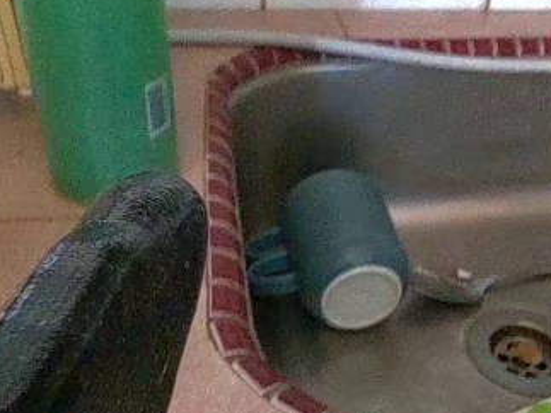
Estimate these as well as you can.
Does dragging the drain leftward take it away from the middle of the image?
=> no
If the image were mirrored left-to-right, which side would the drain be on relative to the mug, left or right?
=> left
